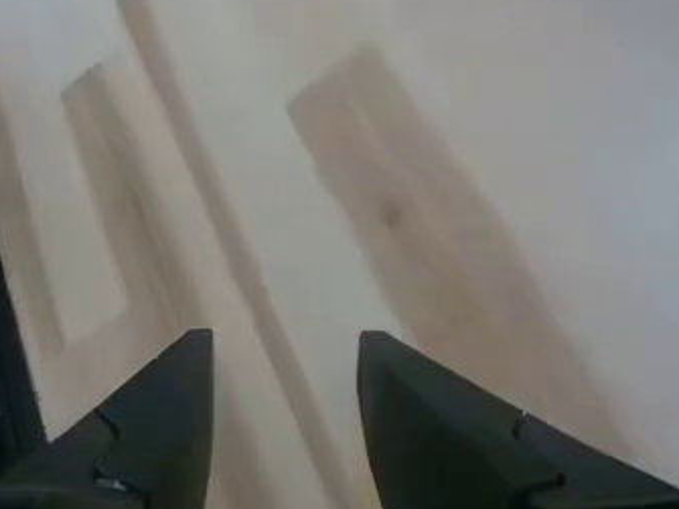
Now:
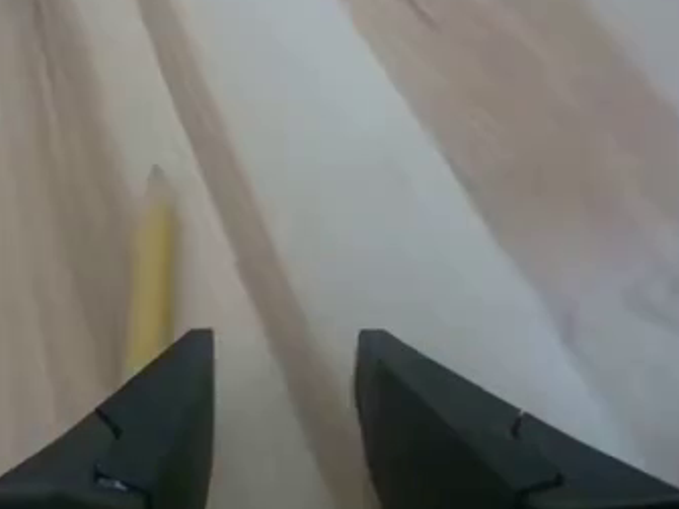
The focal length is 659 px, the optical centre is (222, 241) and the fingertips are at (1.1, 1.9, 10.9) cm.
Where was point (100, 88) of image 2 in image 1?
[196, 291]
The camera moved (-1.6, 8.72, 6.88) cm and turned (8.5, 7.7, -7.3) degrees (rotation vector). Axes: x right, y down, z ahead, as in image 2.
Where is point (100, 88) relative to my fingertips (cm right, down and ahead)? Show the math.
In image 1: (196, 291)
Lens distortion: small
With the camera's turn undone = (196, 291) rotated by (-8.5, -7.7, 7.3) degrees = (92, 383)
Shift in y = 383 - 88 = 295 px
Pixels from centre = 383 - 241 = 142 px
Depth = (focal length × move down - pixels from centre × move ahead) / shift = (659 × 8.72 - 142 × 6.88) / 295 = (5746.48 - 976.96) / 295 = 4769.52 / 295 = 16.2 cm
Right of the camera = (x - centre x) × depth / focal length = (100 - 222) × 16.2 / 659 = -3.0 cm
Down from the camera = (y - centre y) × depth / focal length = (88 - 241) × 16.2 / 659 = -3.8 cm
Offset = (right, down, depth) - fingertips = (-3.0, -3.8, 16.2) - (1.1, 1.9, 10.9) = (-4.1, -5.7, 5.3) cm
Between the fingers? no
